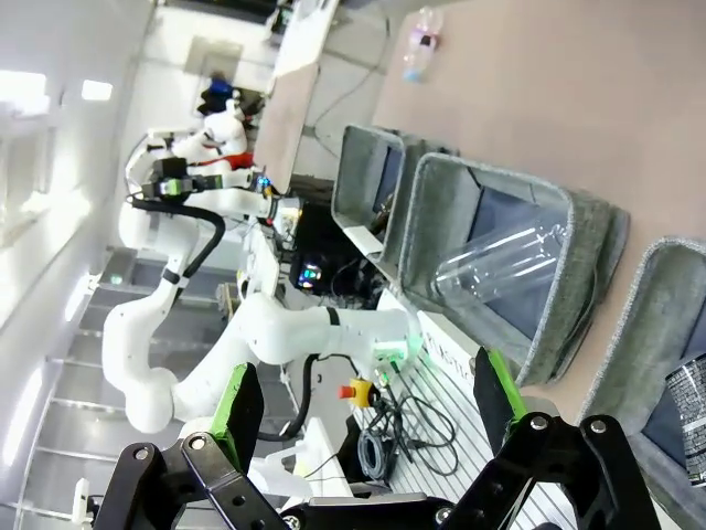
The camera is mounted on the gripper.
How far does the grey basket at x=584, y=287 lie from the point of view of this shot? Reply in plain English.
Measured from the camera, the grey basket at x=584, y=287 is 36.4 cm away.
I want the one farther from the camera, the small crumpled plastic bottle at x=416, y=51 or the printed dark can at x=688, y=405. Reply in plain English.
Comparing the small crumpled plastic bottle at x=416, y=51 with the printed dark can at x=688, y=405, the object at greater depth is the small crumpled plastic bottle.
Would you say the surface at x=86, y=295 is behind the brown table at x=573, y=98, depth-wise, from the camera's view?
Yes
